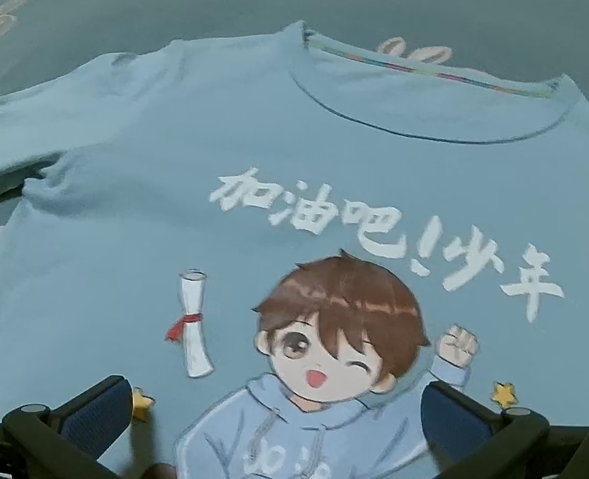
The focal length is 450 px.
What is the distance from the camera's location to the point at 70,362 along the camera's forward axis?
0.168 meters

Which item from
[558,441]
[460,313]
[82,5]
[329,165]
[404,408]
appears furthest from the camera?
[82,5]

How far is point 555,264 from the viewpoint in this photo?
0.185 meters

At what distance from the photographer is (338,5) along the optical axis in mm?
345

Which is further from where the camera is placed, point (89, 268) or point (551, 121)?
point (551, 121)

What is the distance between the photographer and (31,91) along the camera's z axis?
292 millimetres

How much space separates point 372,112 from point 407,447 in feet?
0.595

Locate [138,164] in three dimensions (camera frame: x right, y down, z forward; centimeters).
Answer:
(-8.5, -4.2, 23.6)

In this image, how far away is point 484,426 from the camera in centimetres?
9.1

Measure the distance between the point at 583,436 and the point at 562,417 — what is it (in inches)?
3.31

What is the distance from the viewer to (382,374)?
161mm

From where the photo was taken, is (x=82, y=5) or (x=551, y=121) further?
(x=82, y=5)

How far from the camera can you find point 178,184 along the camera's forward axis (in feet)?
0.740

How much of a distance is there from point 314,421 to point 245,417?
25 mm

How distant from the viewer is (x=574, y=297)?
0.174 metres

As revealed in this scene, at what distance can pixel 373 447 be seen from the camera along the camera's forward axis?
144 millimetres

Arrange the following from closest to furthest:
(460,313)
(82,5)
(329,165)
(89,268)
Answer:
(460,313) → (89,268) → (329,165) → (82,5)

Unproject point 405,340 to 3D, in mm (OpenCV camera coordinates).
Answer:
(43, 39, 168)

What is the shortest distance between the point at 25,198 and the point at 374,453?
225 millimetres

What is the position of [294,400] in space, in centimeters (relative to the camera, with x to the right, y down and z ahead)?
(0.0, 5.8, 15.7)

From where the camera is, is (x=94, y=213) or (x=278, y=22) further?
(x=278, y=22)

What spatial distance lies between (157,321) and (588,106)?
0.954 ft

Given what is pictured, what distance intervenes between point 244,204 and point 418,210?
0.082 m
